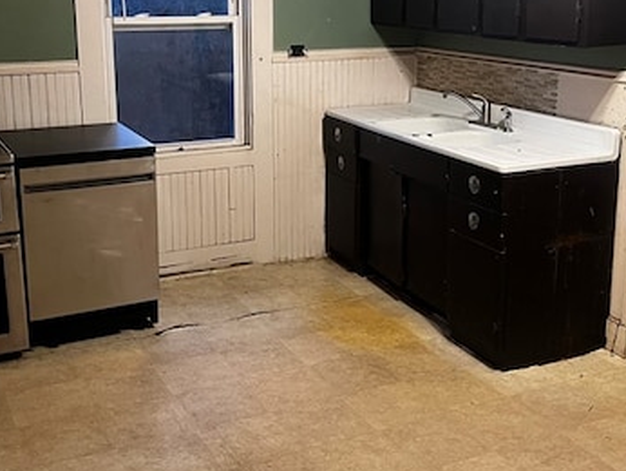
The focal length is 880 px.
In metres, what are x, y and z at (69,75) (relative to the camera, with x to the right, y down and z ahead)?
(-1.20, -0.79, 4.26)

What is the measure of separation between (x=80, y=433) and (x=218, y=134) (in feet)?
6.77

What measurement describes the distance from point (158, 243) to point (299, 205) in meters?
0.97

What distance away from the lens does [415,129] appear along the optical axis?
14.4 feet

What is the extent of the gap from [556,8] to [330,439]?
191 cm

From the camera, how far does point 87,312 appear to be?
3943 mm

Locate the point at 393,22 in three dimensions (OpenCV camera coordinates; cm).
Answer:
(43, -115, 466)

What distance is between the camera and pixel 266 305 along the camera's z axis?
14.5 feet

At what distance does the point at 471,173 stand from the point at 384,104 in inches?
59.6

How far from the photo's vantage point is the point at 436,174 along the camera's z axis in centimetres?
391

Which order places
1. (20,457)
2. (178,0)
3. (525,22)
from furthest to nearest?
(178,0), (525,22), (20,457)

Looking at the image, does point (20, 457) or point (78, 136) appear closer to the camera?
point (20, 457)

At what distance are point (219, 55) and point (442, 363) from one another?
81.1 inches

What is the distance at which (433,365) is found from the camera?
3.77 metres

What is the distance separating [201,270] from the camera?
15.9 ft

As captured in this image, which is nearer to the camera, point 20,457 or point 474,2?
point 20,457

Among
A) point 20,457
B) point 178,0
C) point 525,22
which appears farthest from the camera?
point 178,0

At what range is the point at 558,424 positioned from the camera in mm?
3286

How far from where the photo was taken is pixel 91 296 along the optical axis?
12.9ft

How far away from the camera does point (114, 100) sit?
14.5 ft

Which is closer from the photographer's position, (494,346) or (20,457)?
(20,457)

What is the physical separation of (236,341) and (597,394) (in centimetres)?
156

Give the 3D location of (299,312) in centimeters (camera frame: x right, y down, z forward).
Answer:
(-7, 37, 433)
